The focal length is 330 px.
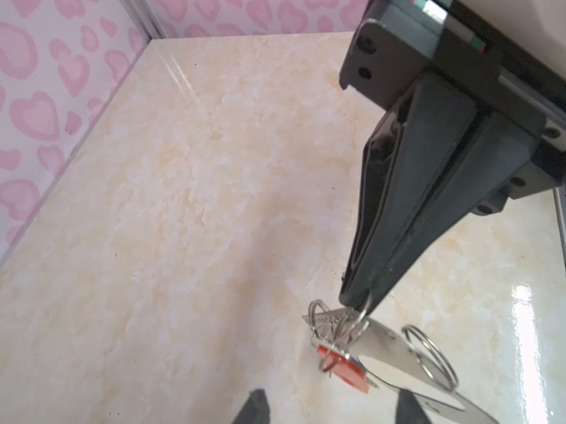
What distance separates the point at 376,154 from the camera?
150mm

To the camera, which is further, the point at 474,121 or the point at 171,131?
the point at 171,131

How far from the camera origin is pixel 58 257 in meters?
0.497

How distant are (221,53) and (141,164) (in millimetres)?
253

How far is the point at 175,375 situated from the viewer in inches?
14.43

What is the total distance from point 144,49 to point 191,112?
269 millimetres

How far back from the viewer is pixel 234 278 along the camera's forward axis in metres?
0.405

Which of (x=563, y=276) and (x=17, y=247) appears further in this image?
(x=17, y=247)

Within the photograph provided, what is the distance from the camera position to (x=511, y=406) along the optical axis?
26.4 cm

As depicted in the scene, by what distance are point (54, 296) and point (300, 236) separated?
1.058 ft

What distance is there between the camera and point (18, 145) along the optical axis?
1.847 feet

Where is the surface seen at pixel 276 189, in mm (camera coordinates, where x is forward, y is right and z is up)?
(454, -6, 28)

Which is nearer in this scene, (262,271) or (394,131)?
(394,131)

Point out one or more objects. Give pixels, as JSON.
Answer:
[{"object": "red tag", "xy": [341, 368]}, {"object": "silver key", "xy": [326, 319]}, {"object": "keyring", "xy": [385, 358]}]

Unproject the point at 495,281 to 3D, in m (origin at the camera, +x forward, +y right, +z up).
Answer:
(0.316, 0.221, -0.068)

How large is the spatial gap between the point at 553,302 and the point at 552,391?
0.078 metres

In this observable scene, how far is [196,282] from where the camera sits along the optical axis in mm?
416

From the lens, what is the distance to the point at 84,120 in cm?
65.5
